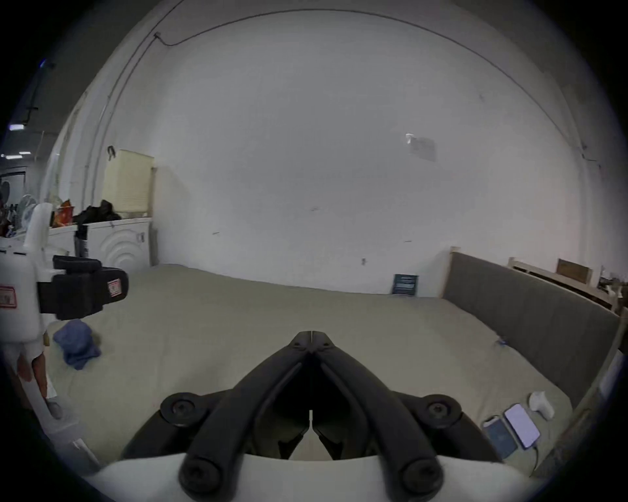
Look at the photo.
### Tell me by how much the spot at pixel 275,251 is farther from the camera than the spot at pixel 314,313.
Roughly 35.9 centimetres.

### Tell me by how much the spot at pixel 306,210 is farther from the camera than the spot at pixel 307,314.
Roughly 32.5 centimetres.

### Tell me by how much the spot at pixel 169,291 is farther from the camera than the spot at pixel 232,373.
Roughly 37.0 centimetres.

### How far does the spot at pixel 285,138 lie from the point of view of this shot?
The spot at pixel 285,138 sits about 102.6 centimetres away.

